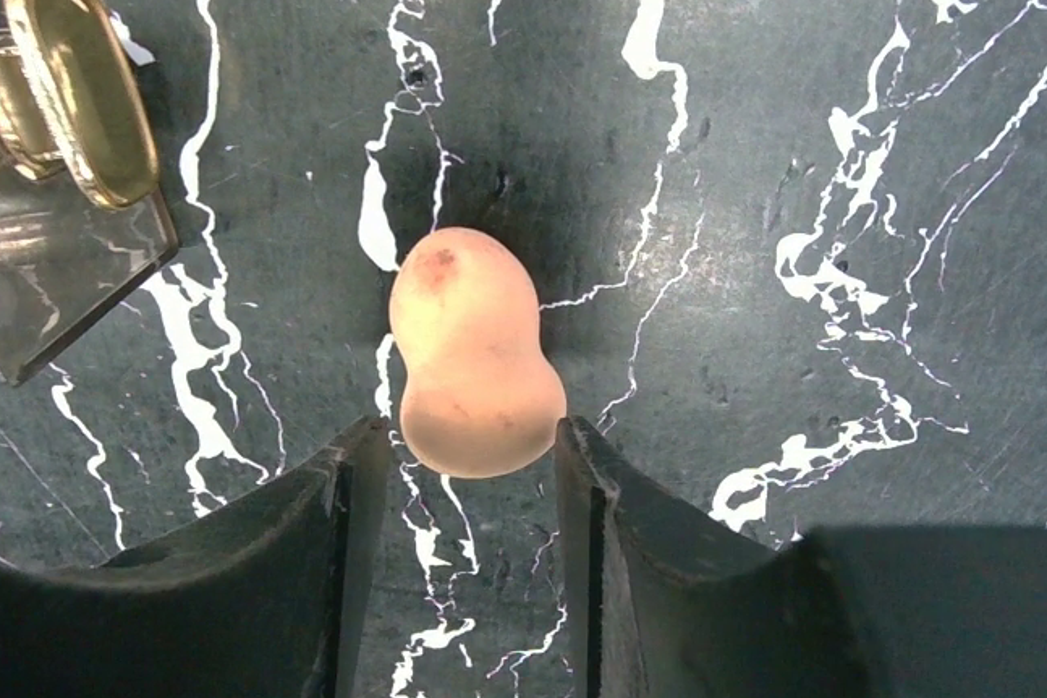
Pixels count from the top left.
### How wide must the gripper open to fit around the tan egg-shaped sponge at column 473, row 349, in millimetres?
30 millimetres.

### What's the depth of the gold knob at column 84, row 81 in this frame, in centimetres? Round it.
12 centimetres.

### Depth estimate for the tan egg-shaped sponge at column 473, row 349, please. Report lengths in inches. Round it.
6 inches.

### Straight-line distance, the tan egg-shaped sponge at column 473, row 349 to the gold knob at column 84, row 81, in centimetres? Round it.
8 centimetres.

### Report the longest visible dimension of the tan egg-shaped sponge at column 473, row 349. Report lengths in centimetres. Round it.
6 centimetres.

